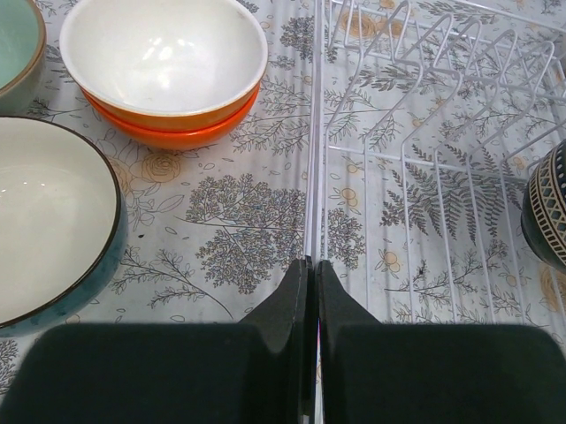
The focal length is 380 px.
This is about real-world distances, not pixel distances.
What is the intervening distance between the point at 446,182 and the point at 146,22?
260 millimetres

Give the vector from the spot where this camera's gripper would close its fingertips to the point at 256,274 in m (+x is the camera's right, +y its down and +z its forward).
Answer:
(-0.029, 0.022, 0.113)

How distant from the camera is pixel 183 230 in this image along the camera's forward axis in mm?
267

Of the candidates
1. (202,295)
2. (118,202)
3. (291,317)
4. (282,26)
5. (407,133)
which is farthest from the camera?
(282,26)

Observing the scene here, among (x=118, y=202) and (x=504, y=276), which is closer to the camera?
(x=118, y=202)

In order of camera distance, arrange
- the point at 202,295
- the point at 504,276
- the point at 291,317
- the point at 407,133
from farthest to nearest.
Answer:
the point at 407,133 > the point at 504,276 > the point at 202,295 > the point at 291,317

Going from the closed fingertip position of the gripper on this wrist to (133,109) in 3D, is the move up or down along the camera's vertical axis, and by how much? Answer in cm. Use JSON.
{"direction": "up", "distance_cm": 7.5}

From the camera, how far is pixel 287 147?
30.9 centimetres

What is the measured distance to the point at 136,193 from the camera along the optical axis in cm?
27.3

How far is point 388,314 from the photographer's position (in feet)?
0.862

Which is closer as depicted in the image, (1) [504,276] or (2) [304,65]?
(1) [504,276]

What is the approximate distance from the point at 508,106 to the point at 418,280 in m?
0.231

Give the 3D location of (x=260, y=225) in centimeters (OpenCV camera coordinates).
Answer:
(-1.5, 1.0, 27.6)

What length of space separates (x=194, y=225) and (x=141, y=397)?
0.243 m

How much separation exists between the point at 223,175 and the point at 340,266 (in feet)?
0.361

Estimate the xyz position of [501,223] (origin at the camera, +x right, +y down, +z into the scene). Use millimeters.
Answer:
(189, 9, 311)

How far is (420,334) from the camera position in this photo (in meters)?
0.033

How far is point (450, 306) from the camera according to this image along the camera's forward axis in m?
0.272

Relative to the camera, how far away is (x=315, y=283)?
119 millimetres

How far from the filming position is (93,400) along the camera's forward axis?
0.104ft

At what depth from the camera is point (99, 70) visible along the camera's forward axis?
0.247 m

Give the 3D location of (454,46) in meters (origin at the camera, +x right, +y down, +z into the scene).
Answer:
(0.187, -0.181, 0.399)

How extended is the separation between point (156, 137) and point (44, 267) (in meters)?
0.105

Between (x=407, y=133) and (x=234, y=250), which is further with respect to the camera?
(x=407, y=133)

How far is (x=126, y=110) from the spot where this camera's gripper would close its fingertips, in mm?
135

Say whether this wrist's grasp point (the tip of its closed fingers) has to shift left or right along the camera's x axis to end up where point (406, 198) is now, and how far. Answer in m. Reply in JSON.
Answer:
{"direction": "right", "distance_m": 0.090}

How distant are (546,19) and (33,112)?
0.571 meters
